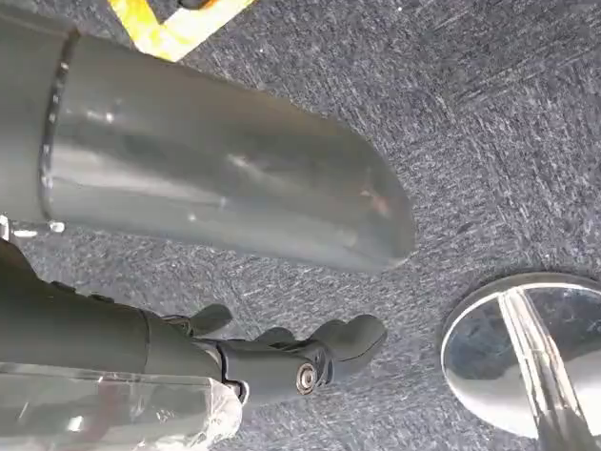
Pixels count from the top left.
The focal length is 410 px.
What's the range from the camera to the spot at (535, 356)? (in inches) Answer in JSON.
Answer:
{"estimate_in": 24.5}
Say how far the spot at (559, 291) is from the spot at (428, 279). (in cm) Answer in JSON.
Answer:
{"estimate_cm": 18.3}
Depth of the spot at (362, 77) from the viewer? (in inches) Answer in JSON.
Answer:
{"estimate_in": 24.0}
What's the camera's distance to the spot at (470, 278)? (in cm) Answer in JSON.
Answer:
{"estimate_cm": 67.9}
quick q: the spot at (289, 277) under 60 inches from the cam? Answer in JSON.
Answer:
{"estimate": true}
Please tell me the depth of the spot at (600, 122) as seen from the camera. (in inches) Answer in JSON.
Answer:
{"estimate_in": 22.1}
